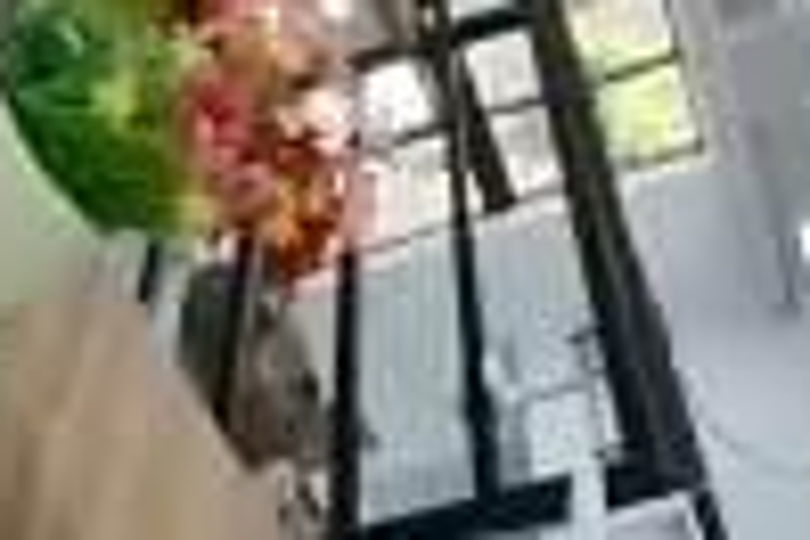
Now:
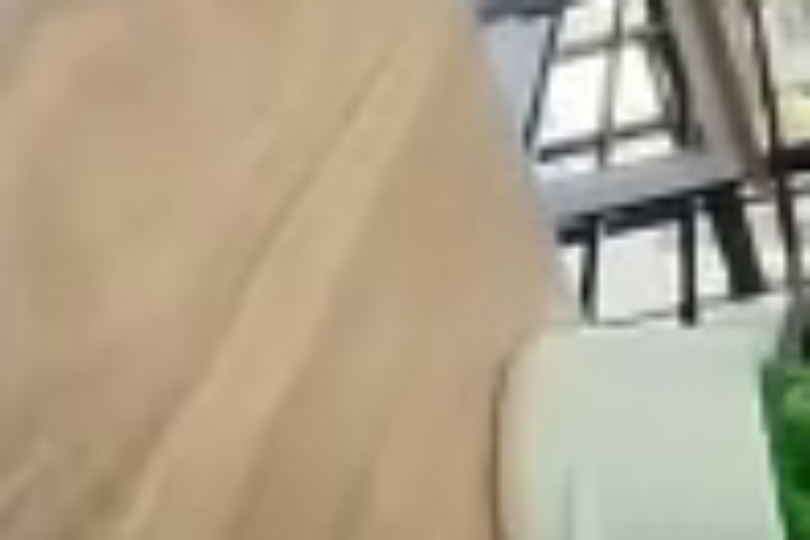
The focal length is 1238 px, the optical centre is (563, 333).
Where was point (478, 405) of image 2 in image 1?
out of view
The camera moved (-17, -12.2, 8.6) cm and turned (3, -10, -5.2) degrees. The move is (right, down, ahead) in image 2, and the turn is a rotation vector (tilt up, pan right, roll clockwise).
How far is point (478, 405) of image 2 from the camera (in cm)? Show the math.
Same point in image 1: out of view, so can't triangulate
Depth by eye ≈ 35.7 cm
